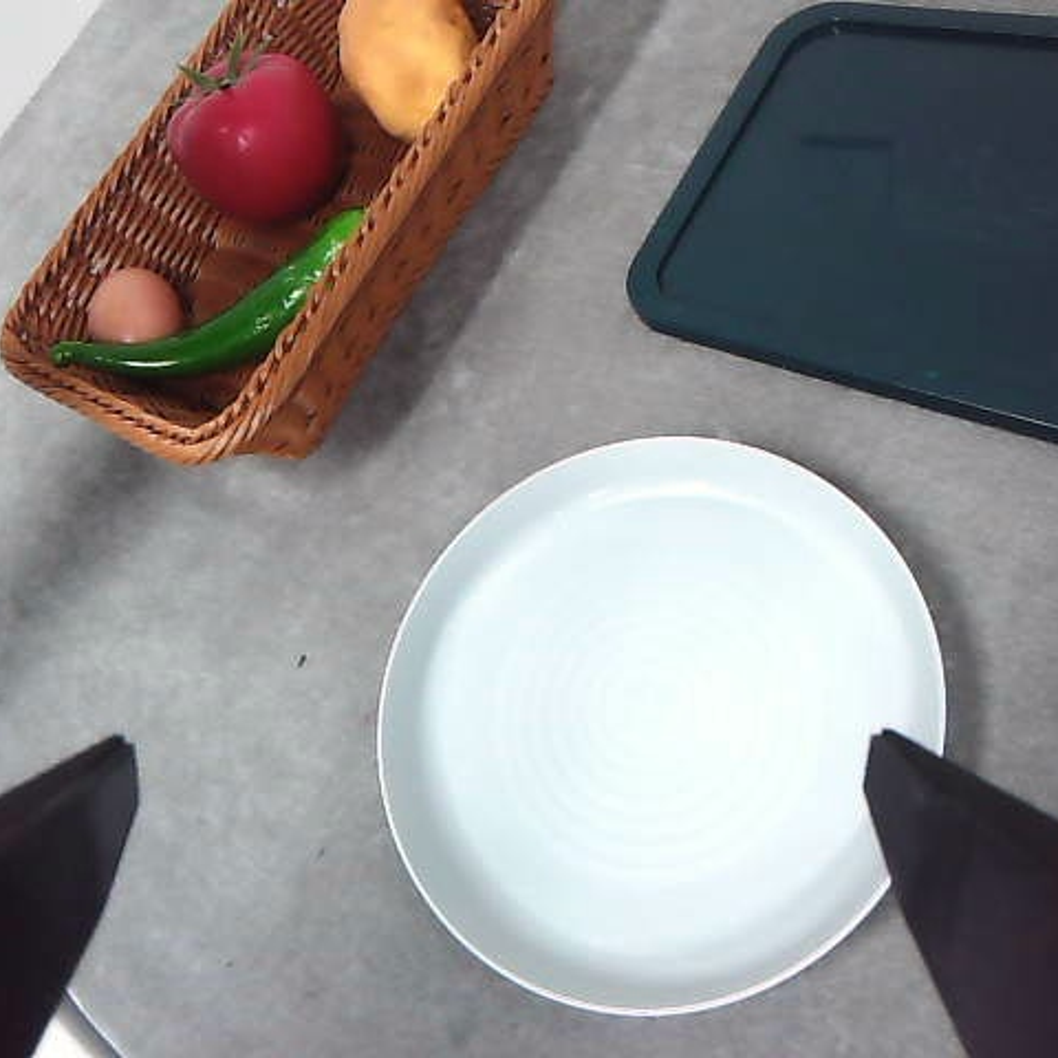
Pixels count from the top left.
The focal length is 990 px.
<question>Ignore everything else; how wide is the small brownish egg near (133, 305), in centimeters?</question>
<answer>I'd say 4.3 cm.</answer>
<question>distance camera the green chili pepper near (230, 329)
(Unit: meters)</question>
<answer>0.453 m.</answer>
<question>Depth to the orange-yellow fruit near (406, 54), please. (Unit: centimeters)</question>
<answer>Around 43.5 cm.</answer>
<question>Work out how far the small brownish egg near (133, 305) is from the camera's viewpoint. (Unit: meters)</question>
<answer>I'd say 0.477 m.</answer>
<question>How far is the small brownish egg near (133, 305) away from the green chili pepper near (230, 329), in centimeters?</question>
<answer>Somewhere around 6.0 cm.</answer>
